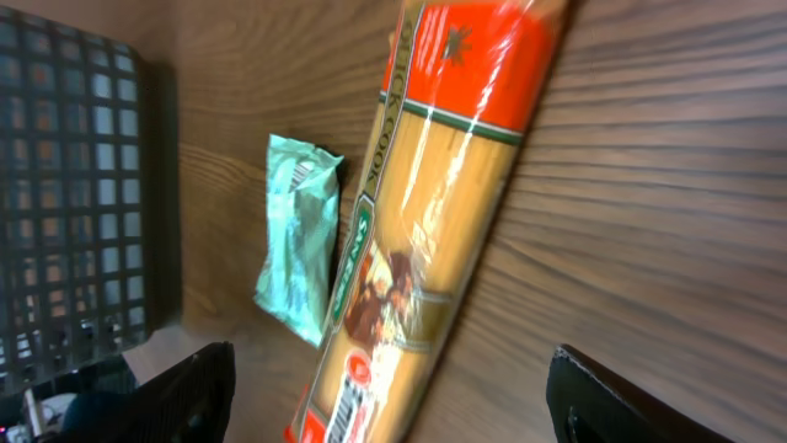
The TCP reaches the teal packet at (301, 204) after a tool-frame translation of 5.7 cm to the left, 2.6 cm down and 16.4 cm forward.
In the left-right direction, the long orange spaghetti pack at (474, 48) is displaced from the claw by 3.3 cm to the right.
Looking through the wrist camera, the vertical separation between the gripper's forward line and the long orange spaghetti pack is 6.7 cm up.
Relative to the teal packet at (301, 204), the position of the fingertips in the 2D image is lower.
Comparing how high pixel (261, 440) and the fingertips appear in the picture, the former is lower.
